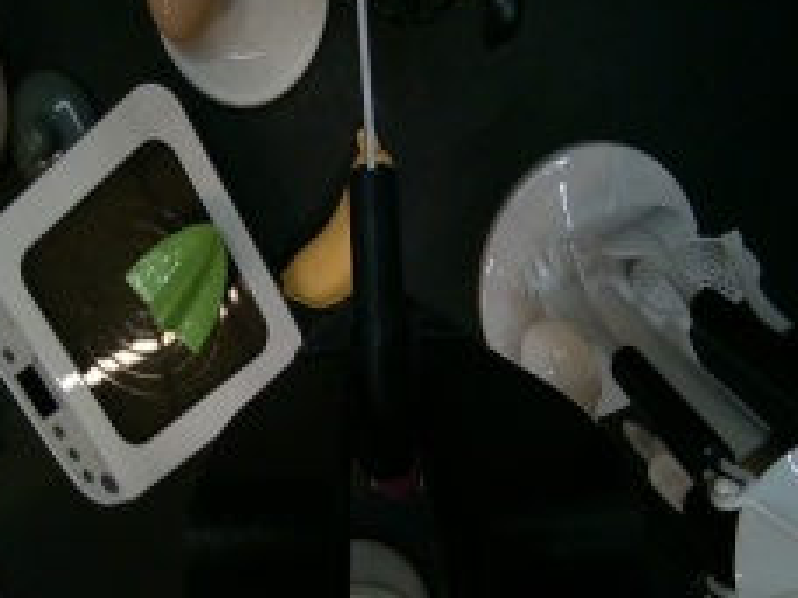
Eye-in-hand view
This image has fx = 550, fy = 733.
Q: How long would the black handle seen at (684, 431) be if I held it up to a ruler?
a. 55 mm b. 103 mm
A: a
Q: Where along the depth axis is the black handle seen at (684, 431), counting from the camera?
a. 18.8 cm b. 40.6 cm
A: a
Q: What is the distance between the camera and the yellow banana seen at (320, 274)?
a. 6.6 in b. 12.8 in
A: b
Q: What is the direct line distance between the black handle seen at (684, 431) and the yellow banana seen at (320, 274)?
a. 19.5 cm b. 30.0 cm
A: a
